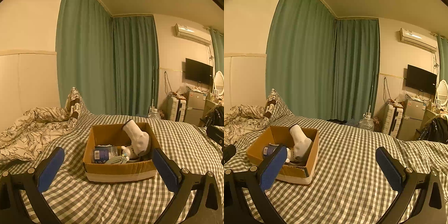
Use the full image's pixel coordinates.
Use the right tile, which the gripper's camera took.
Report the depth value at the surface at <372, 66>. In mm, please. 1934 millimetres
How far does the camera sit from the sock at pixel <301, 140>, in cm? 32.9 centimetres
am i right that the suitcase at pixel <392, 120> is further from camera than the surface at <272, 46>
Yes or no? Yes
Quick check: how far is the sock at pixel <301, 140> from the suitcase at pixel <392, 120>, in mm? 1613 millimetres
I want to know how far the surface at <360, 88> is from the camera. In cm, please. 210.0 centimetres
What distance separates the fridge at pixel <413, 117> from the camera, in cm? 144.1 centimetres
